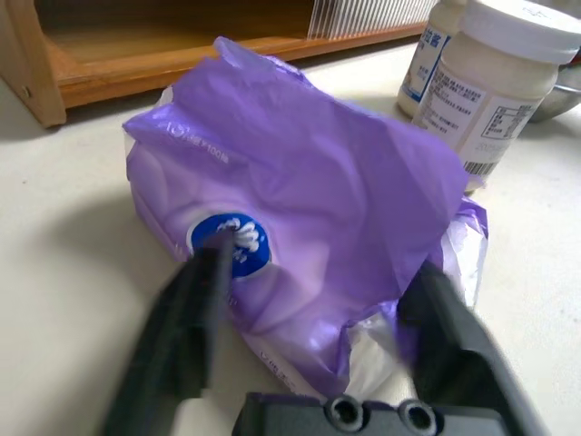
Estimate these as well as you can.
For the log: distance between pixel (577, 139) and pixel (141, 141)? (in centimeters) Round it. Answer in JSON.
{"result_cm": 37}
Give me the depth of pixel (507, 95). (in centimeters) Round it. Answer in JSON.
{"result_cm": 18}
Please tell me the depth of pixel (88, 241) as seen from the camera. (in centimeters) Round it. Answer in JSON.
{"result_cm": 16}
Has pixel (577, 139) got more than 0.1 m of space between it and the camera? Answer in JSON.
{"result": true}
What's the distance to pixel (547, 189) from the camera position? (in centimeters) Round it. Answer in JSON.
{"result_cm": 25}
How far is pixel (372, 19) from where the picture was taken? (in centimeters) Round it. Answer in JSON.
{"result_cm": 38}
